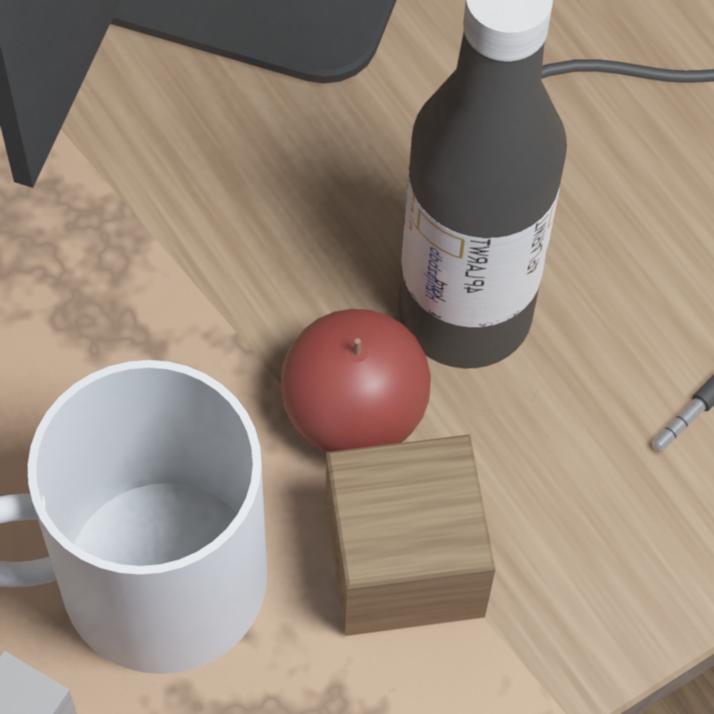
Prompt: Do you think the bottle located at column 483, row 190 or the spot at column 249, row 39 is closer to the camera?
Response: The bottle located at column 483, row 190

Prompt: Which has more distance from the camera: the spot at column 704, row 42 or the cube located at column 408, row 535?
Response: The spot at column 704, row 42

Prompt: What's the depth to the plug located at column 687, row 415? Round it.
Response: Approximately 36 in

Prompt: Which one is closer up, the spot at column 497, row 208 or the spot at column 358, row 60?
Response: The spot at column 497, row 208

